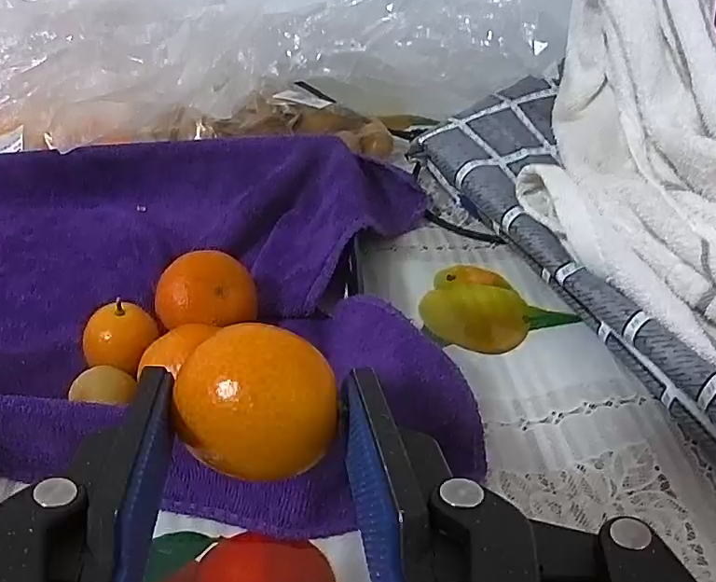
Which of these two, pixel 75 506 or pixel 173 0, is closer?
pixel 75 506

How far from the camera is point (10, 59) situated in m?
0.34

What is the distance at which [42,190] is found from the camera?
12.51 inches

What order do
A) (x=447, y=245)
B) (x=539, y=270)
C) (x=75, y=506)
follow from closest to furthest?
(x=75, y=506)
(x=539, y=270)
(x=447, y=245)

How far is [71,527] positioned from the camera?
0.226 ft

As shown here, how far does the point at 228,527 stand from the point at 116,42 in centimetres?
32.9

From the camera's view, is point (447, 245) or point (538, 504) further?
point (447, 245)

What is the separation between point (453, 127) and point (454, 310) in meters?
0.12

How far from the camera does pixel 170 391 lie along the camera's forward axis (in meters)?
0.11

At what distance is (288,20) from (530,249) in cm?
18.8

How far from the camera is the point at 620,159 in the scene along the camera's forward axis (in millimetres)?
276

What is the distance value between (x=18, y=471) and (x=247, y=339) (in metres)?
0.13

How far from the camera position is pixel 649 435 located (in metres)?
0.20

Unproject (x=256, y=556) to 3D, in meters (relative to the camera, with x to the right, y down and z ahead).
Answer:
(-0.029, 0.084, 0.165)

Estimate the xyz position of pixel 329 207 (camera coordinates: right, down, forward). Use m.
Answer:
(-0.013, -0.040, 0.275)

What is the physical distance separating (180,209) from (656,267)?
0.25 m

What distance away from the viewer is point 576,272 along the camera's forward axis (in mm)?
241

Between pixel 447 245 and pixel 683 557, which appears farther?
pixel 447 245

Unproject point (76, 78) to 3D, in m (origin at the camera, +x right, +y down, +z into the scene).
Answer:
(-0.191, -0.146, 0.343)

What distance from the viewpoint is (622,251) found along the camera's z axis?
0.753 ft

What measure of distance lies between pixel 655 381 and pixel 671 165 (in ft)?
0.31

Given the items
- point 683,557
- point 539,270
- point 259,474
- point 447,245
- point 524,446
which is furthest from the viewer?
point 447,245

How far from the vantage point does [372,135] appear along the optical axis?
0.37m
